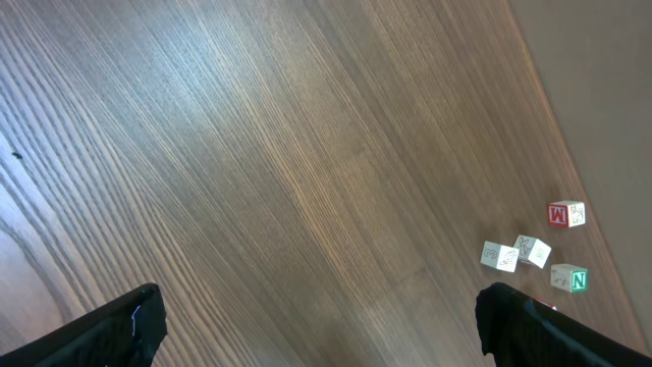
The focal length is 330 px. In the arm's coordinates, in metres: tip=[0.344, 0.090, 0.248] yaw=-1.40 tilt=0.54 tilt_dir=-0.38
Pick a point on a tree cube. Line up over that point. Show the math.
Tree cube: pixel (499, 256)
Going straight down, the gripper lands at: (252, 214)
Offset right in the picture ≈ 0.299 m
Offset up in the picture ≈ -0.057 m
Picture right, in the arm's axes = (cos(yaw), sin(yaw)) = (cos(-1.40), sin(-1.40)) = (0.170, -0.985)
Picture up, in the arm's axes = (-sin(yaw), cos(yaw)) = (0.985, 0.170)
Move = offset right × picture right + offset up × picture up = 0.299 × (0.170, -0.985) + (-0.057) × (0.985, 0.170) = (-0.005, -0.304) m
Goal = tip + move = (0.344, 0.090) + (-0.005, -0.304) = (0.339, -0.214) m
Distance to move = √((-0.005)² + (-0.304)²) = 0.304 m
Lined up before the move (within 0.02 m)? 0.304 ≥ 0.02, so no
